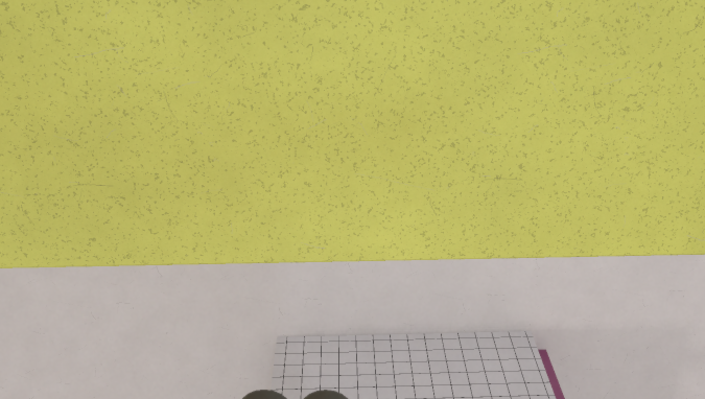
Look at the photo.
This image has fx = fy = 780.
**Question:** how far is the point at x=117, y=19 from the point at x=118, y=307 in real life
No need to be exact.
**Answer:** 1.3 m

**Question:** how far is the point at x=354, y=276 from the point at x=195, y=229 in real life
No need to be exact.
**Answer:** 1.1 m

**Question:** how far is the point at x=312, y=357 from the point at x=580, y=240 in real life
No need to be exact.
**Answer:** 1.1 m

**Question:** By what amount is the point at x=264, y=361 deeper than the point at x=195, y=229? No need to be exact.
**Answer:** 1.2 m

**Question:** So how much further back is the point at x=118, y=307 than the point at x=580, y=240, then? No need to be exact.
**Answer:** 1.1 m

